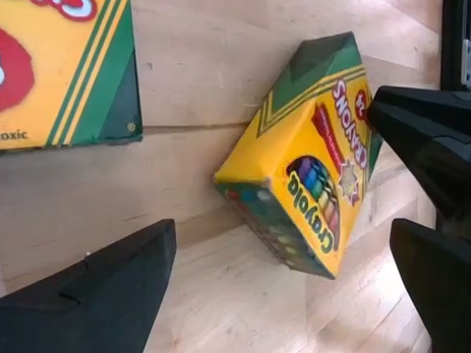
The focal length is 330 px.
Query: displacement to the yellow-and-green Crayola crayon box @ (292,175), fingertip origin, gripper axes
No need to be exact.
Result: Right 0.00 meters, up 0.01 meters and forward 0.02 meters.
